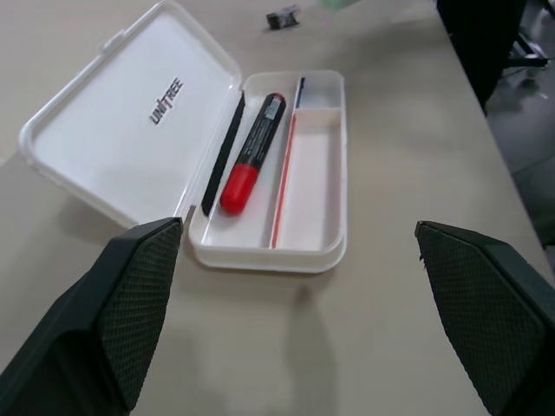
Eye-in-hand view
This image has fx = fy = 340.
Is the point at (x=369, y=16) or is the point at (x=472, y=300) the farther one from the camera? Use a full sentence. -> In terms of distance to the camera, between the point at (x=369, y=16) and the point at (x=472, y=300) the larger belongs to the point at (x=369, y=16).
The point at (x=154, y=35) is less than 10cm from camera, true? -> nope
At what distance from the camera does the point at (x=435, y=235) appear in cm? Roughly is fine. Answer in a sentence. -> The distance between the camera and the point at (x=435, y=235) comes out to 9cm.
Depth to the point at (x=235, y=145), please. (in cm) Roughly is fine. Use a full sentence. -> The camera sees the point at (x=235, y=145) at a depth of 25cm.
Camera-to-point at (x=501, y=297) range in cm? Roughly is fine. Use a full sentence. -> Looking through the camera, the point at (x=501, y=297) is about 7cm away.
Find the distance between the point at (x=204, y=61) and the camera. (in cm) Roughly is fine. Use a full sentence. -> The photo places the point at (x=204, y=61) at a depth of 26cm.
